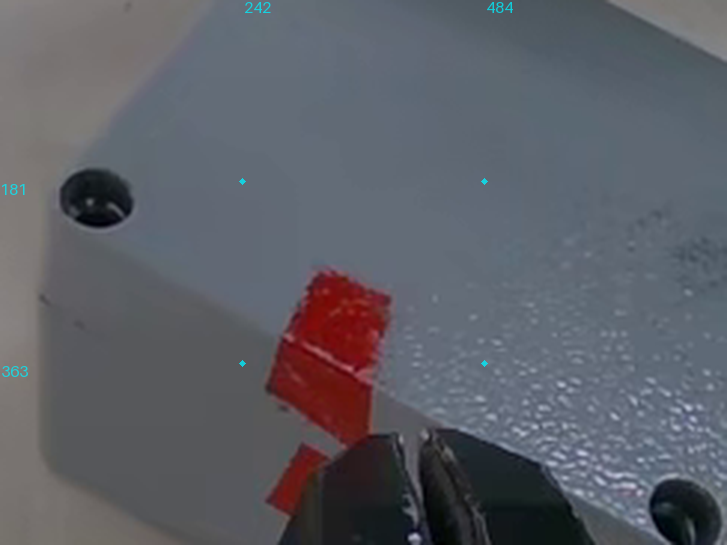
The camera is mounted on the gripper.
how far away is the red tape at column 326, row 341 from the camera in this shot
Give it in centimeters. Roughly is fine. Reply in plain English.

The image puts the red tape at column 326, row 341 at a depth of 11 cm.

